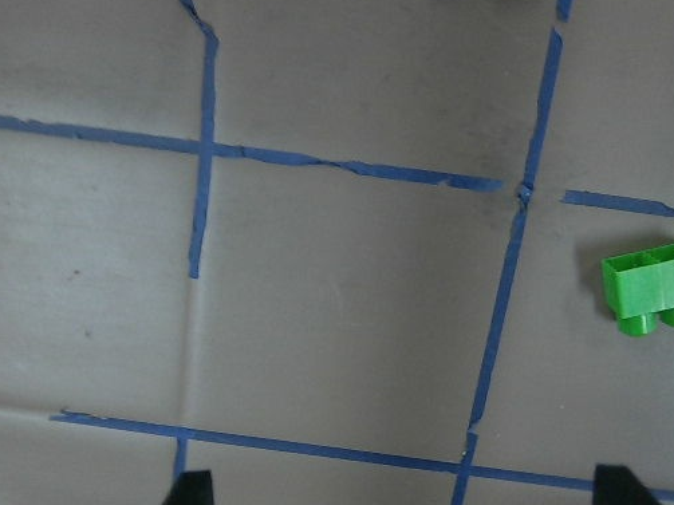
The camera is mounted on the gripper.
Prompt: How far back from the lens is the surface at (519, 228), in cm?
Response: 46.6 centimetres.

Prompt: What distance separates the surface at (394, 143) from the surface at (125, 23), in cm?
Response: 20.8 centimetres.

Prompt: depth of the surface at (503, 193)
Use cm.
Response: 46.0 centimetres.

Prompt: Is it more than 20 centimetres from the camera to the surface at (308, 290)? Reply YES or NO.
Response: YES.

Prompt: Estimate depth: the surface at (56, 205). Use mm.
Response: 481 millimetres.

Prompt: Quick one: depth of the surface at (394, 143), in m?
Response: 0.455 metres.

